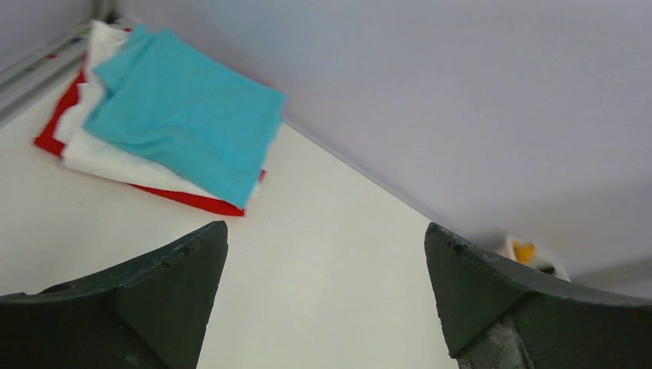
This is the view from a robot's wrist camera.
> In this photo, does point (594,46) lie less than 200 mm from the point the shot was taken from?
No
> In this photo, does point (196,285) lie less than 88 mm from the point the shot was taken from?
No
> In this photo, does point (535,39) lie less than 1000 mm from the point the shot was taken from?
Yes
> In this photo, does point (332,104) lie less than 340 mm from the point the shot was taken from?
No
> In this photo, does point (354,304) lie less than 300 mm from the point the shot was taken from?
No
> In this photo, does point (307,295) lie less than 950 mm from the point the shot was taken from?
Yes
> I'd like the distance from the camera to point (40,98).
Approximately 406 mm.
